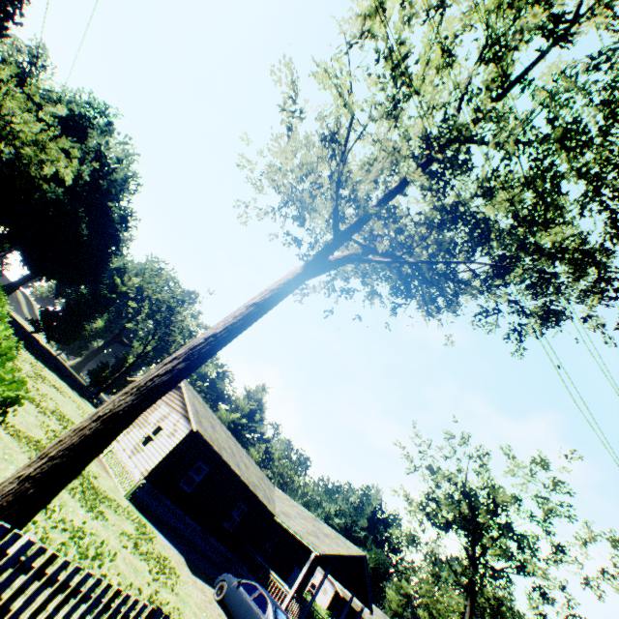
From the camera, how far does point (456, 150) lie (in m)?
6.27

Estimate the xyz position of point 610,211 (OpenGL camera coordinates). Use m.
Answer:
(8.30, 2.71, -8.53)

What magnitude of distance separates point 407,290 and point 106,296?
79.8 m

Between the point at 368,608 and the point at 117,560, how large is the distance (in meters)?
24.6

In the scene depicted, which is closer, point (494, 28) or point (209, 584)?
point (494, 28)

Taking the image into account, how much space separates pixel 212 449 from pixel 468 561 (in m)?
33.1

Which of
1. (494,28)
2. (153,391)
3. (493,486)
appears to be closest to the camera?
(153,391)

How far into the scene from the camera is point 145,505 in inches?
666

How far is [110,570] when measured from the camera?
8289 millimetres

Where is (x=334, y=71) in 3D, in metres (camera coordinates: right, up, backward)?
(0.58, 5.60, -7.27)

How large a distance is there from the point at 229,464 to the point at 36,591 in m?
16.5

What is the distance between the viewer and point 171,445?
58.6 ft

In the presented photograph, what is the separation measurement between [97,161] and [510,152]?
7368cm

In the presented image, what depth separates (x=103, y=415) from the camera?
564 centimetres

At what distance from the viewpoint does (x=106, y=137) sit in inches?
2697

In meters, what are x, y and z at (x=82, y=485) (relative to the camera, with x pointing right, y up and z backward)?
(-8.80, -6.81, -12.01)

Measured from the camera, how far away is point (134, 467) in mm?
17562

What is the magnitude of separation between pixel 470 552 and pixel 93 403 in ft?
172

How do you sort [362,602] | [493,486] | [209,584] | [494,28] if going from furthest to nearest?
[493,486] → [362,602] → [209,584] → [494,28]

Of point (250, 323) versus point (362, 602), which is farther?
point (362, 602)

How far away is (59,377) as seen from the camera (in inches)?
1583

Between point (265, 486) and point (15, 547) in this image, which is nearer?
point (15, 547)

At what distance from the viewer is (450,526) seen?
105ft
